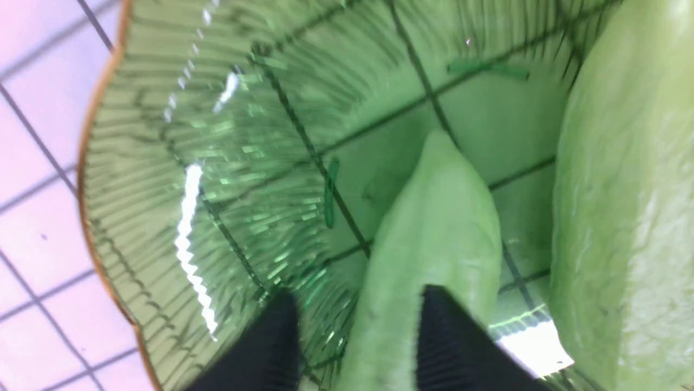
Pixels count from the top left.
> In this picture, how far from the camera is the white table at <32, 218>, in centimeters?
About 20.2 centimeters.
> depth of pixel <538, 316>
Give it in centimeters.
About 19.1 centimeters.
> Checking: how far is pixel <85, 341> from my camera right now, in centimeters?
About 21.8 centimeters.
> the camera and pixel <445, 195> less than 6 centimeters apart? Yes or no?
No.
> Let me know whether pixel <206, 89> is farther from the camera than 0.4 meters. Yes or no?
No.
